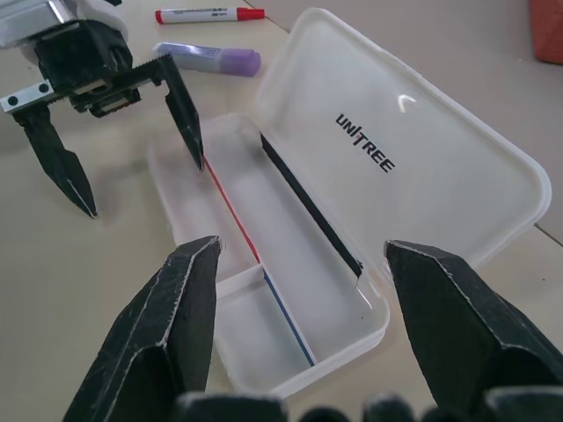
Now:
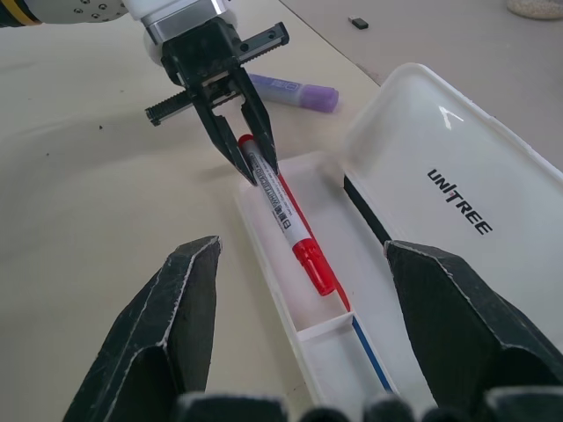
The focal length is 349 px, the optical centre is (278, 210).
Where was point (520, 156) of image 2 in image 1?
[415, 88]
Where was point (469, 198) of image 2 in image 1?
[373, 139]
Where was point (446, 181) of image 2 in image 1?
[352, 124]
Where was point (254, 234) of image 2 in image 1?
[167, 200]
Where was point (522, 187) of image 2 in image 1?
[419, 120]
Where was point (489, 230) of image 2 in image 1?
[392, 167]
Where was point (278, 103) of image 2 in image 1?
[198, 71]
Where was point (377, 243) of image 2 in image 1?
[296, 199]
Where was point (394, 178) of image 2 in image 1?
[307, 130]
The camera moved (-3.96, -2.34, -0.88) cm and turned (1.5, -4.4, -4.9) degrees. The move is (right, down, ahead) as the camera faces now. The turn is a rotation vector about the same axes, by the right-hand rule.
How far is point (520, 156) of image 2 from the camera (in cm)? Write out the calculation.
Match in image 1: (415, 88)
Lens distortion: small
Corrected for the turn = (415, 88) rotated by (-1.5, 4.4, 4.9) degrees = (456, 108)
Disparity in x = 456 − 520 = -64 px
Pixels from centre = 456 − 278 = 178 px
Depth = (focal length × move right − pixels from centre × move ahead) ÷ disparity = (349 × (-3.96) − 178 × (-0.88)) ÷ (-64) = (-1382.04 − (-156.64)) ÷ (-64) = -1225.4 ÷ (-64) = 19.1 cm
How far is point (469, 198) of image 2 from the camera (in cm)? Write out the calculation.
Match in image 1: (373, 139)
Lens distortion: small
Corrected for the turn = (373, 139) rotated by (-1.5, 4.4, 4.9) degrees = (407, 156)
Disparity in x = 407 − 469 = -62 px
Pixels from centre = 407 − 278 = 129 px
Depth = (focal length × move right − pixels from centre × move ahead) ÷ disparity = (349 × (-3.96) − 129 × (-0.88)) ÷ (-62) = (-1382.04 − (-113.52)) ÷ (-62) = -1268.52 ÷ (-62) = 20.5 cm
